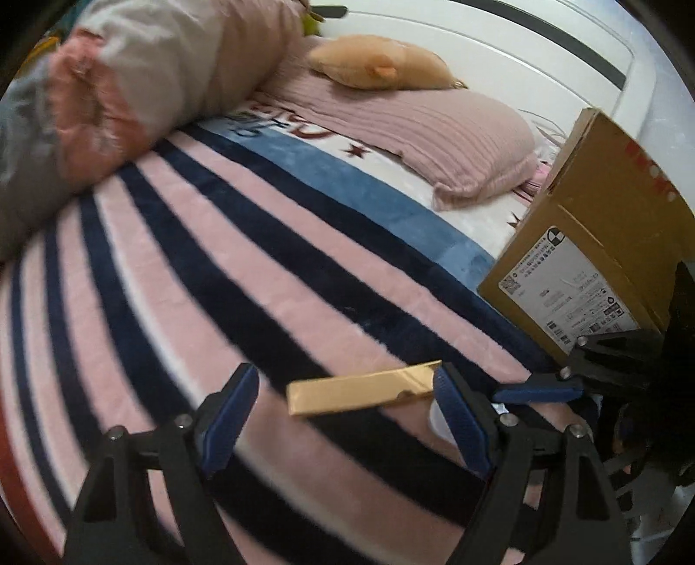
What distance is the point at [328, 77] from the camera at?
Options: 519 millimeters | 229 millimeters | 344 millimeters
344 millimeters
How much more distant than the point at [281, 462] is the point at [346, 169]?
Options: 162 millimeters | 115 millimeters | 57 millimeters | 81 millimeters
162 millimeters
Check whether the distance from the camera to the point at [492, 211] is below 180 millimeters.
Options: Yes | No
No
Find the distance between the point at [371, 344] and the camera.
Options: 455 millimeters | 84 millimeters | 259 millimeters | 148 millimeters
148 millimeters
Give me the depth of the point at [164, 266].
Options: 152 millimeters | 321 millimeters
152 millimeters
